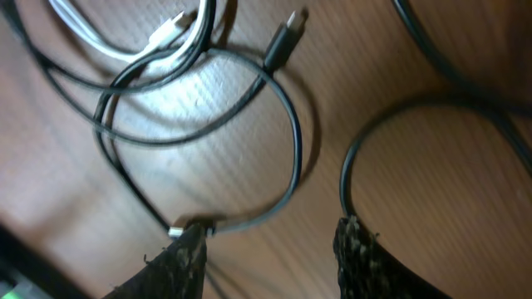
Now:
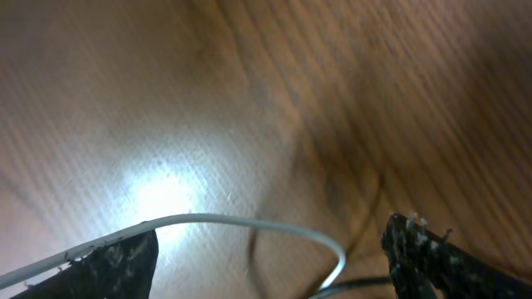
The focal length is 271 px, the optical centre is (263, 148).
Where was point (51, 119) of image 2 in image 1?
out of view
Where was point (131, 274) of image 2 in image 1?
on the gripper
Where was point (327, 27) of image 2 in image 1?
out of view
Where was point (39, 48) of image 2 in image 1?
out of view
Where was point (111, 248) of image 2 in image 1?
on the gripper
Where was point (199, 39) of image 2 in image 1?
out of view
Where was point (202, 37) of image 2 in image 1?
out of view
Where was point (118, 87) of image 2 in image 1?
out of view
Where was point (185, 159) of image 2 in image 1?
out of view
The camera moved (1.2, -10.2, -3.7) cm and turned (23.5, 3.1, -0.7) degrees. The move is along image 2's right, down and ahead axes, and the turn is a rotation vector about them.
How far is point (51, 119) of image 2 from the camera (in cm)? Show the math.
In image 1: out of view, so can't triangulate
Depth: about 20.2 cm
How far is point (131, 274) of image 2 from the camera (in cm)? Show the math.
In image 1: it moves with the camera, so can't triangulate
Depth: about 8.2 cm
